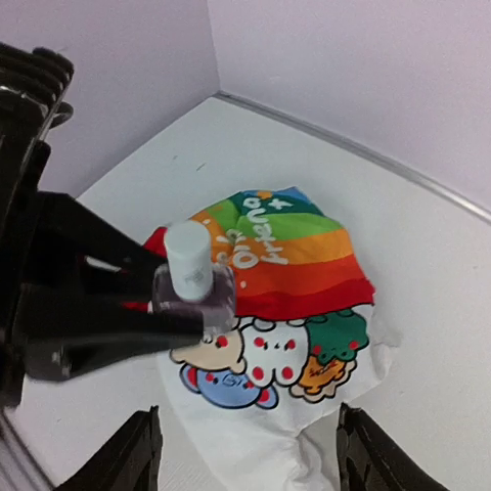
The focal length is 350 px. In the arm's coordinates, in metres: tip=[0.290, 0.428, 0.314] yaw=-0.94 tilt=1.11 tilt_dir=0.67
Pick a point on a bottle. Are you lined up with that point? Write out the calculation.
Bottle: at (193, 284)
Where the gripper would land, going straight down: (272, 458)
Error right in the image ≈ -0.023 m
Error up in the image ≈ 0.049 m
Image right, in the arm's axes = (cos(yaw), sin(yaw)) = (cos(-0.94), sin(-0.94)) = (0.590, -0.808)
Image up, in the arm's axes = (-sin(yaw), cos(yaw)) = (0.808, 0.590)
Move = error right * image right + error up * image up = -0.023 * (0.590, -0.808) + 0.049 * (0.808, 0.590) = (0.026, 0.047) m
Goal = tip + move = (0.290, 0.428) + (0.026, 0.047) = (0.316, 0.475) m
Length of the move = sqrt(0.026^2 + 0.047^2) = 0.054 m
Lined up (within 0.02 m)? 0.054 >= 0.02, so no
